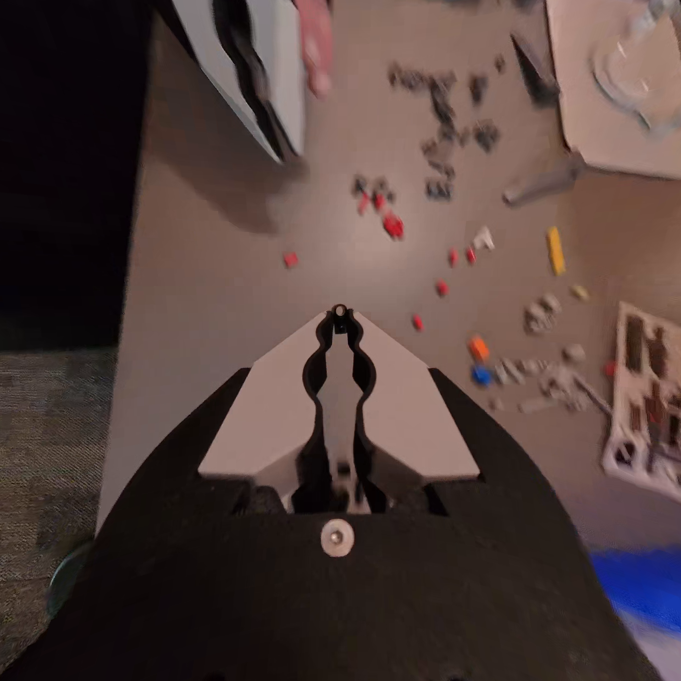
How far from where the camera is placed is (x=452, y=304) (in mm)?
243

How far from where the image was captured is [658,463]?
9.61 inches

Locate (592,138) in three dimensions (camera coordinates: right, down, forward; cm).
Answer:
(25.8, -20.7, 29.2)

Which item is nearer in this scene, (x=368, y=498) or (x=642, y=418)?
(x=368, y=498)

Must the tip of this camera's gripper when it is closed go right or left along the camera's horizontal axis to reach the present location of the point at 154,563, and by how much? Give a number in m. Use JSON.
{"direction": "left", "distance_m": 0.031}

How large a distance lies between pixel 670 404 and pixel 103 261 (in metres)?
0.53

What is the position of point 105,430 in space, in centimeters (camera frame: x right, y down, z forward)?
(-69.3, 26.6, 84.2)

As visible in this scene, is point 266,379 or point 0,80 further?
point 0,80

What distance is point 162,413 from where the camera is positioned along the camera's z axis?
197 millimetres

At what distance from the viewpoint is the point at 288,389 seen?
0.09 meters

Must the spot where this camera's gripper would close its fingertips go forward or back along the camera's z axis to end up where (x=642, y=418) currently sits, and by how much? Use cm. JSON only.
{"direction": "forward", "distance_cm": 9.5}

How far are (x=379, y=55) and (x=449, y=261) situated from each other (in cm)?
21.2

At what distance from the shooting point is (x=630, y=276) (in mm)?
275

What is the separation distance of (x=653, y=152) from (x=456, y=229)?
25.1 centimetres

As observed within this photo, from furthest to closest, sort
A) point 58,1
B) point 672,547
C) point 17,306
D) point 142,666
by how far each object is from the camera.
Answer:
point 17,306
point 672,547
point 58,1
point 142,666

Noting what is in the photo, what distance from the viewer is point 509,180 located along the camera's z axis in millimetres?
272

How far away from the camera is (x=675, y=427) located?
9.94 inches

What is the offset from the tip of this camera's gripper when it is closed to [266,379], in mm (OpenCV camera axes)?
(-24, 27, -63)

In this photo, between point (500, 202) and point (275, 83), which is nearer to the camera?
point (275, 83)

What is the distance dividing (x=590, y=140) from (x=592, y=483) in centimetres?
32.9

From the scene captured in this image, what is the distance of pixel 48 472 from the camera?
80.7 cm

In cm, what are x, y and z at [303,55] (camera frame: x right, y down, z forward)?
(-2.3, -17.4, 17.4)

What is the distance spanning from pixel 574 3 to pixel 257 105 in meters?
0.41

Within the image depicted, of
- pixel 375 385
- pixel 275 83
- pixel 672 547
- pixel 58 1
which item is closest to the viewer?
pixel 375 385

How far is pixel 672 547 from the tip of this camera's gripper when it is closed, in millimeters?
340

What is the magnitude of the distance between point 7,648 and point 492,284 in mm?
1381

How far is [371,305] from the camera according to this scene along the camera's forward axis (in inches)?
9.14
